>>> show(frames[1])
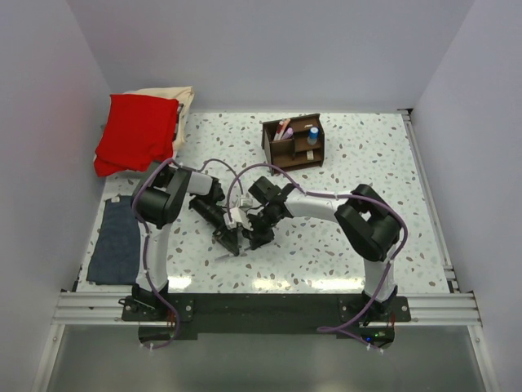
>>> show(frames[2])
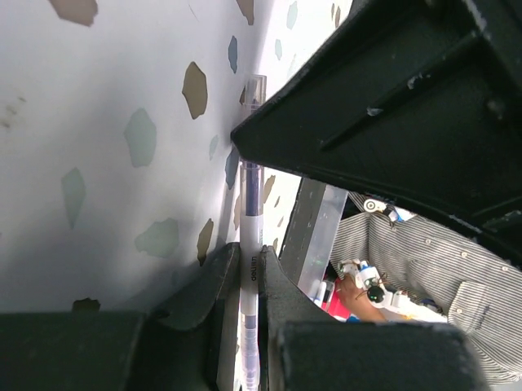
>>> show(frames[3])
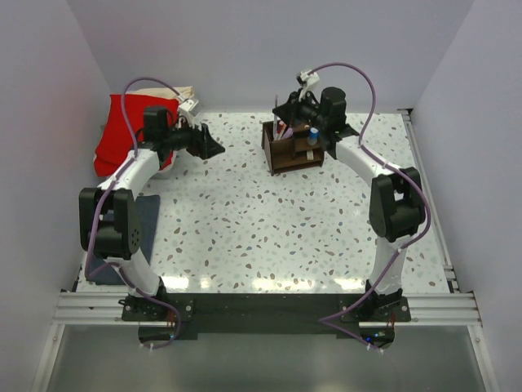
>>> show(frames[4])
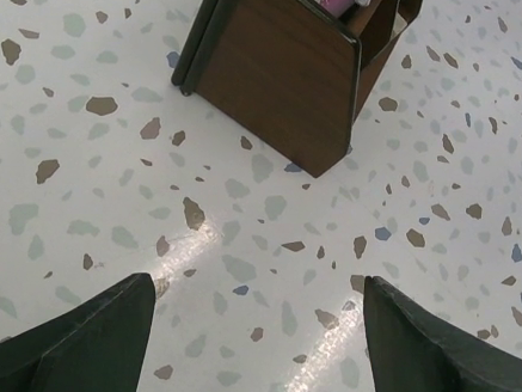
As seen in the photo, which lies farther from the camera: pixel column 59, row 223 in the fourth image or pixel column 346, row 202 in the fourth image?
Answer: pixel column 346, row 202 in the fourth image
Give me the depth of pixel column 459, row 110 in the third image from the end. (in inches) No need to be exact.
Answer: 3 in
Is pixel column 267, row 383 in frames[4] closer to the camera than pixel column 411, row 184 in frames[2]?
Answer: no
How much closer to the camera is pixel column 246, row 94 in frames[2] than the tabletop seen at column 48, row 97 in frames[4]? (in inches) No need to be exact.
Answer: 8 in
